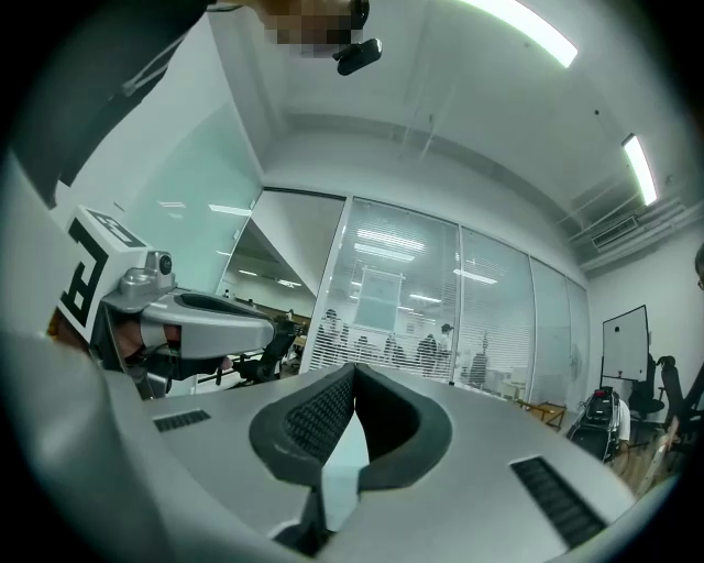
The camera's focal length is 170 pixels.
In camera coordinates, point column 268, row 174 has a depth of 142.5 centimeters.
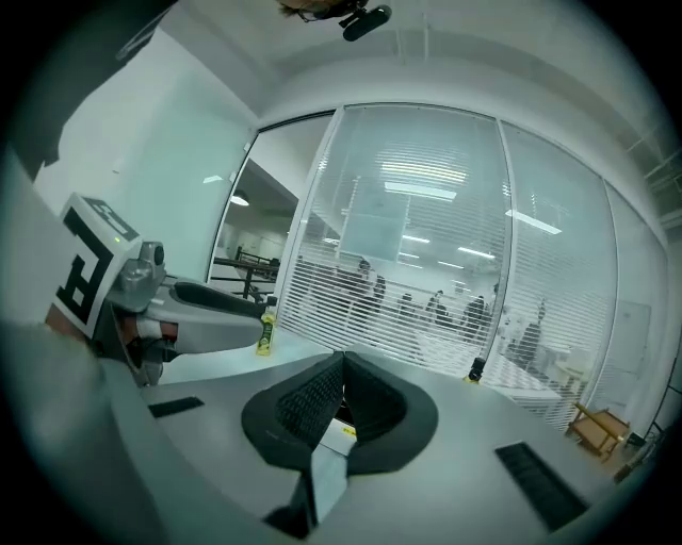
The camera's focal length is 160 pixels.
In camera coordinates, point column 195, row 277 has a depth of 113.1 centimeters.
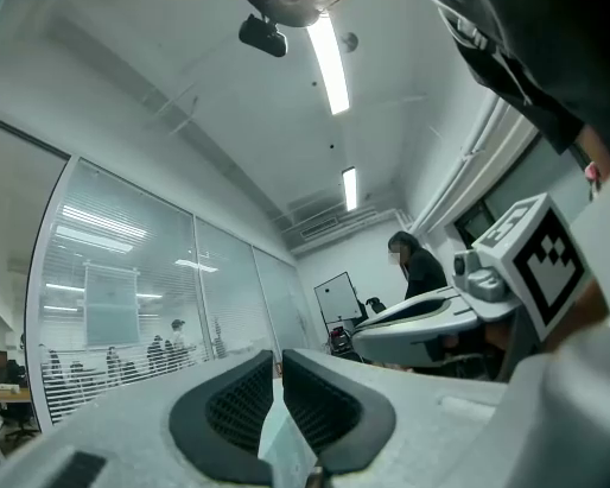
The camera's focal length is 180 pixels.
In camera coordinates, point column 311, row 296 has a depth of 394.7 centimeters.
